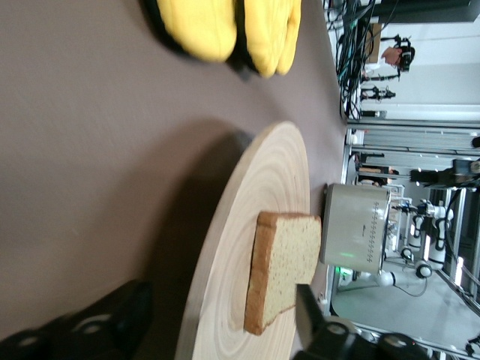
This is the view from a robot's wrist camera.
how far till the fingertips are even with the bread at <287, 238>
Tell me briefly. Roughly 4.6 inches ahead of the tips.
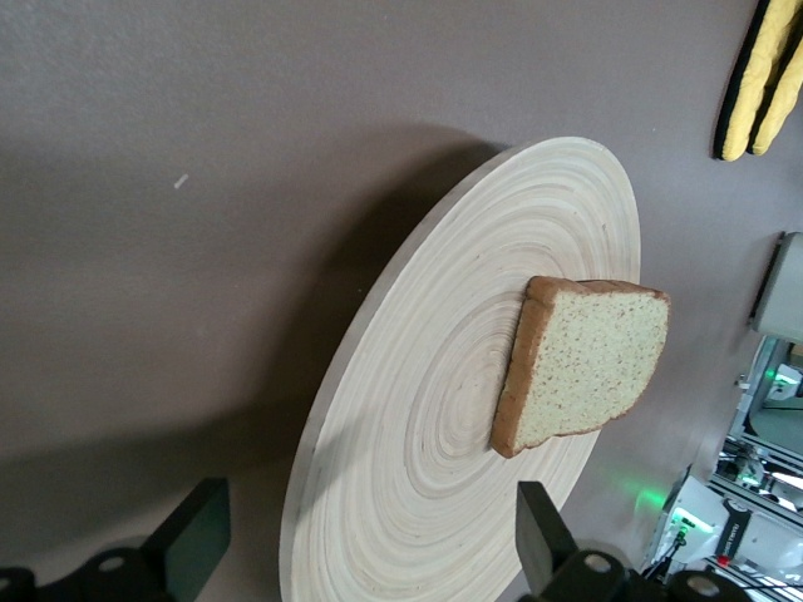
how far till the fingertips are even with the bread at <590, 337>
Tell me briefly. Roughly 5.7 inches ahead of the tips.
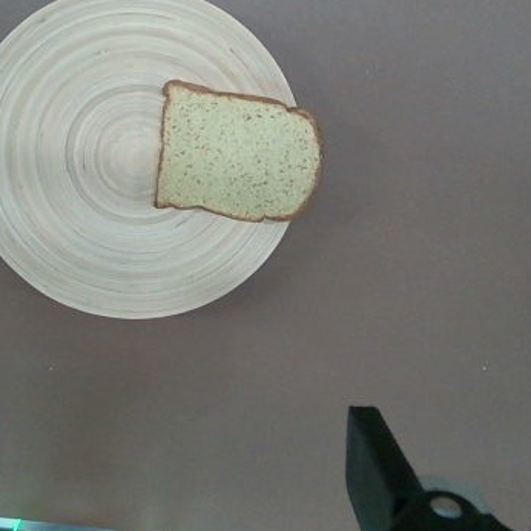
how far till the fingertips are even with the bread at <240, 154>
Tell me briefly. Roughly 14.3 inches ahead of the tips.
